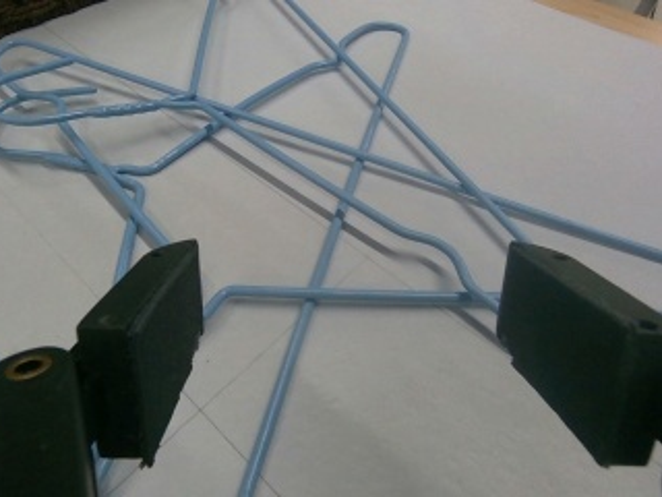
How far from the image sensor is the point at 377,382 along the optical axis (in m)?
0.164

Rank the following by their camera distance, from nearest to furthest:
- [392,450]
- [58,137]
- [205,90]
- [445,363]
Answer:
[392,450] < [445,363] < [58,137] < [205,90]

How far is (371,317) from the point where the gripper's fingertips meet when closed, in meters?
0.072

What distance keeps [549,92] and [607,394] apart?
26.6 centimetres

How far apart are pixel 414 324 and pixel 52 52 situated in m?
0.268

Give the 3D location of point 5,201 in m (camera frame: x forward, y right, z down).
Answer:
(0.202, -0.153, -0.022)

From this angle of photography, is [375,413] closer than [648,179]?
Yes

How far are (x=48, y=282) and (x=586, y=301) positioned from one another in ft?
0.617

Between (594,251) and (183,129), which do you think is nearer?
(594,251)

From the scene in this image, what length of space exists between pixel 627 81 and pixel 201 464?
33.9 centimetres

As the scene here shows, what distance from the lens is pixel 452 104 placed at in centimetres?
27.5

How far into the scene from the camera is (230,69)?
0.281m

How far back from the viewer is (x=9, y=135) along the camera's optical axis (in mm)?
230

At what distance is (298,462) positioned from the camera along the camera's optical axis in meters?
0.145

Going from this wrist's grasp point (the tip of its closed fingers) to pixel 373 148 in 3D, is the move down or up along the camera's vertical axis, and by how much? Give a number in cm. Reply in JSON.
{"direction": "up", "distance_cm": 6.1}

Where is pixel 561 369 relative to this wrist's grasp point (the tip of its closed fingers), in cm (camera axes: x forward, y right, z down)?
(-2.9, 3.9, 1.6)

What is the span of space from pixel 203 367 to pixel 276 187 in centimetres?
9.7

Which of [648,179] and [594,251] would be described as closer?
[594,251]

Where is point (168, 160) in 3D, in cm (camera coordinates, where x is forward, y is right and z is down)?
(22.4, -8.3, -4.5)

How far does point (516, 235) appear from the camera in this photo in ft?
0.700

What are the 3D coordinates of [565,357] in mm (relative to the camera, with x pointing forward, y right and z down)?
(83, 42, 20)

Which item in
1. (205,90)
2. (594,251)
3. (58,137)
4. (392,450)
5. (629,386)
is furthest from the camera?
(205,90)

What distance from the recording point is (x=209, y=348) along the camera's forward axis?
167 mm

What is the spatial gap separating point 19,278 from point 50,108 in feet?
0.387

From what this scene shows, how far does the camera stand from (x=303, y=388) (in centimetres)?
16.1

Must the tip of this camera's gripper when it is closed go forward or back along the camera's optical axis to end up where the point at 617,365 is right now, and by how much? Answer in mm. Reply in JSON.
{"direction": "back", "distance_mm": 41}

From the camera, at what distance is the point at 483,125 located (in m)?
0.264
